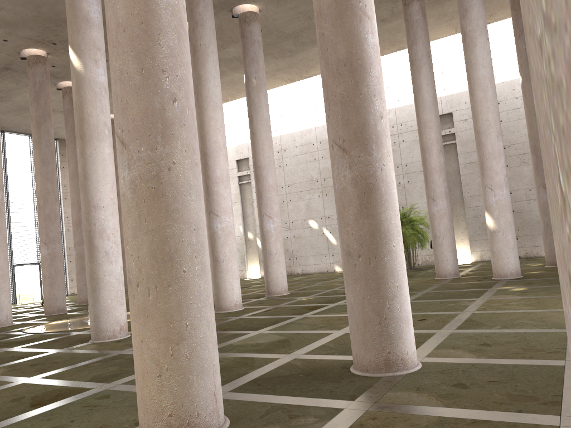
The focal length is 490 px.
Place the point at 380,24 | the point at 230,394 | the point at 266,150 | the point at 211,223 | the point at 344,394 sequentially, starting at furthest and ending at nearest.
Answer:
the point at 380,24 > the point at 266,150 > the point at 211,223 > the point at 230,394 > the point at 344,394

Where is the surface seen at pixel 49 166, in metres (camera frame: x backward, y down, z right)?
(-19.47, -1.86, -9.30)

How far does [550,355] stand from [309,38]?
18.1m

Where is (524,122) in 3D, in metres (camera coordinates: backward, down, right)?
(-22.50, -4.15, 10.87)

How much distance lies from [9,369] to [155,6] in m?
7.26

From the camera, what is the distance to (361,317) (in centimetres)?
602

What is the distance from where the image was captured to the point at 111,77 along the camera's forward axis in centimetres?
480

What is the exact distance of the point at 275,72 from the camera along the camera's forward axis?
82.2 feet

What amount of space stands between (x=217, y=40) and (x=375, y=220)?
16.8m

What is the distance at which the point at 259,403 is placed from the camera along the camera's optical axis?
5.32m

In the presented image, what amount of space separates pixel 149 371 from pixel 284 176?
2477cm

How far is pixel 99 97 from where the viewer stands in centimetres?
1136

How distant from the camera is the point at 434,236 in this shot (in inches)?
683

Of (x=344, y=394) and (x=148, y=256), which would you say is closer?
(x=148, y=256)

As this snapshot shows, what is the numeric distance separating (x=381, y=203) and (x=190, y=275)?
103 inches

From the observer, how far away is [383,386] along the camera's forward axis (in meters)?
5.45

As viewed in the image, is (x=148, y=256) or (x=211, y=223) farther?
(x=211, y=223)

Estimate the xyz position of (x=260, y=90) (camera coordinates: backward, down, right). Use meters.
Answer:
(-17.76, -4.44, -0.89)

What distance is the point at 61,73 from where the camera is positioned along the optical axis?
22358 millimetres

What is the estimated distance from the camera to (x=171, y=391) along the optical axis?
4.39m

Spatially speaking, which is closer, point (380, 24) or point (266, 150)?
point (266, 150)

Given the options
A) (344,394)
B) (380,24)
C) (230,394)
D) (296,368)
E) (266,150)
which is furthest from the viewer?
(380,24)

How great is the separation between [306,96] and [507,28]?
35.0 feet
